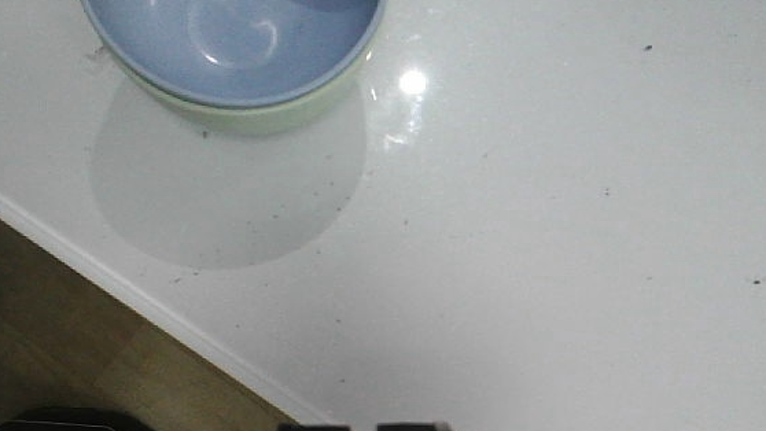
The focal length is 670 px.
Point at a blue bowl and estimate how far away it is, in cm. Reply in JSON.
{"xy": [213, 41], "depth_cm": 36.7}
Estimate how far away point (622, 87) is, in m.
0.365
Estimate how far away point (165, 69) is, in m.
0.334
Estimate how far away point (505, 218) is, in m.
0.343
